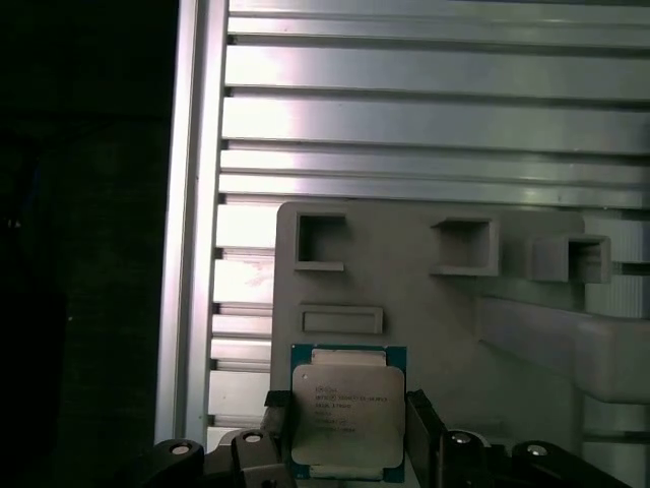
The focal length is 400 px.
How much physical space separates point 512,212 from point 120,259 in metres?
1.091

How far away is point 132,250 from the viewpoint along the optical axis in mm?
1120

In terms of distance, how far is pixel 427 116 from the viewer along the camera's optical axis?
29.4 centimetres

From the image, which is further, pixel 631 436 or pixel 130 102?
pixel 130 102

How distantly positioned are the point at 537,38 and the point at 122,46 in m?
1.190

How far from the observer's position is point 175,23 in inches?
44.84

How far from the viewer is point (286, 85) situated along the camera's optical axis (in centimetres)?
29.6

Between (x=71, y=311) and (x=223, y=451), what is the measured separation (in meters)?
1.217

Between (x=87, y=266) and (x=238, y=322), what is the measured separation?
3.356ft

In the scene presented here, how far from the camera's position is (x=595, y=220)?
289 mm

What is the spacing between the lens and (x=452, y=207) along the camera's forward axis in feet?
0.954

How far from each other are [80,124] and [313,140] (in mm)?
1116

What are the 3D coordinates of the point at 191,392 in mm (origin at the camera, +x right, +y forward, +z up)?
(-94, 287, -103)

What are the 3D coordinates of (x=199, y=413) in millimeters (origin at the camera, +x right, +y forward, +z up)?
(-88, 286, -118)

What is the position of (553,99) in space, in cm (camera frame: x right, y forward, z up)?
(16.9, 29.3, 10.9)

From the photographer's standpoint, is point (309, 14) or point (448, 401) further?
point (309, 14)

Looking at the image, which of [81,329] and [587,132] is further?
[81,329]

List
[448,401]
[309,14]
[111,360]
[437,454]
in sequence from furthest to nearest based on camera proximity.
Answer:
[111,360] > [309,14] > [448,401] > [437,454]

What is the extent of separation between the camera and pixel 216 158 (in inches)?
11.61

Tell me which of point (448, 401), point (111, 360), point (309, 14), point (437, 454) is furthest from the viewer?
point (111, 360)

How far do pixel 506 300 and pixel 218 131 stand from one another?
227mm

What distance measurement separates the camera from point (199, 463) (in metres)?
0.103

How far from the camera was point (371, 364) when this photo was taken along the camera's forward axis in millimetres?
154
